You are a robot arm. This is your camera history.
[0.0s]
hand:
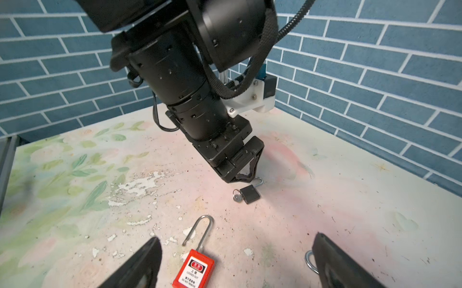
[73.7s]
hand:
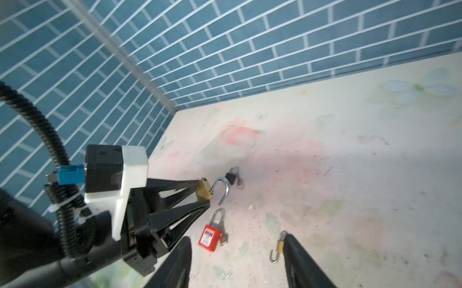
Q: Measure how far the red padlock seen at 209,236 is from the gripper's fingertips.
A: 32.0cm
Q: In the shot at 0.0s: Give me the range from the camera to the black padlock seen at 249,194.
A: 32.2cm
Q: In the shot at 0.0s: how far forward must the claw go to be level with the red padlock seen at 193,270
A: 6.7cm
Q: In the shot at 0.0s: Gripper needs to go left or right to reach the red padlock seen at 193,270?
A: Left
